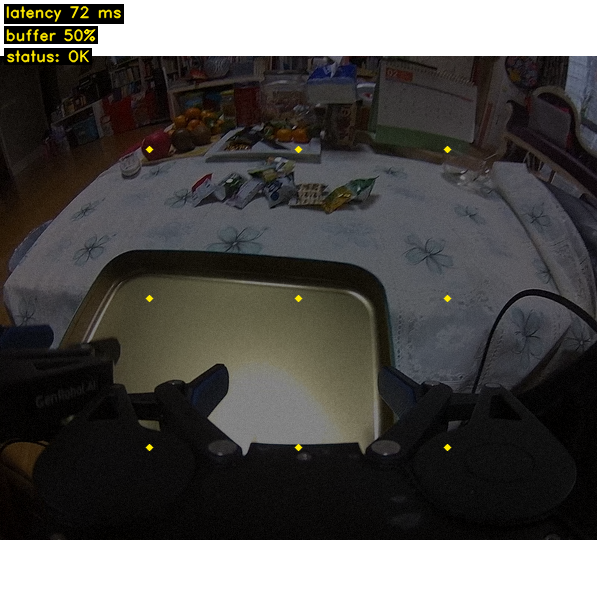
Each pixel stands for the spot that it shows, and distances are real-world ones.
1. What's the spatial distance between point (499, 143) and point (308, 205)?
2554mm
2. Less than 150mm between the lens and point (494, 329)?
no
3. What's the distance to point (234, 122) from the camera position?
655mm
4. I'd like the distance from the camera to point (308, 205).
401mm
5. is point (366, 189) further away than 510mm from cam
no
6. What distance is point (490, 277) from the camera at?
289mm
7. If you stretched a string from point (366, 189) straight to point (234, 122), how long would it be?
517mm
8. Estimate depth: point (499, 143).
1758mm
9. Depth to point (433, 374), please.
224mm
